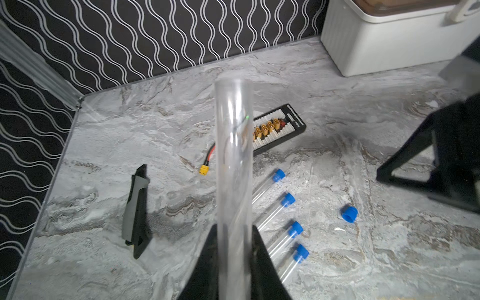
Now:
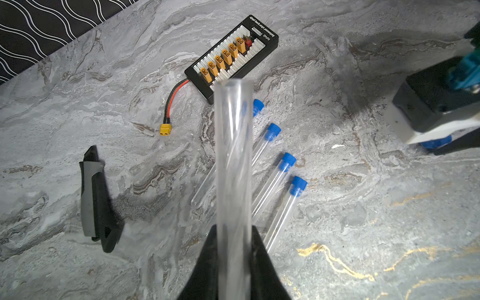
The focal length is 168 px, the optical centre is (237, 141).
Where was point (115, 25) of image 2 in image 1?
[185, 78]
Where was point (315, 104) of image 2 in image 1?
[326, 187]
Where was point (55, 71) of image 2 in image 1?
[132, 97]
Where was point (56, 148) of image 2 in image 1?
[116, 157]
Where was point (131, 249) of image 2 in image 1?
[151, 262]
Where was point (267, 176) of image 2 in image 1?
[276, 236]
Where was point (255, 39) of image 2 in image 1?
[288, 122]
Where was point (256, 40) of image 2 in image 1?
[288, 123]
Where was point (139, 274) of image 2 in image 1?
[152, 288]
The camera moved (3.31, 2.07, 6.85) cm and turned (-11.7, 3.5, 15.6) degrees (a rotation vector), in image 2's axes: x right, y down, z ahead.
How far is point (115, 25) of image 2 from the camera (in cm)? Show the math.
Match in image 1: (185, 78)
Lens distortion: small, but non-square pixels can throw off triangulation
Estimated depth ≈ 35.9 cm
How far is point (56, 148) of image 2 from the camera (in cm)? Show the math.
Match in image 1: (116, 157)
Lens distortion: small
With the camera's turn undone = (116, 157) rotated by (11.7, -3.5, -15.6) degrees = (107, 157)
Shift in x = 107 - 56 = 51 px
Pixels from centre = 107 - 237 = -130 px
Depth = (focal length × move right - pixels from centre × move ahead) / shift = (168 × 3.31 - (-130) × 6.85) / 51 = (556.08 - (-890.5)) / 51 = 1446.58 / 51 = 28.4 cm
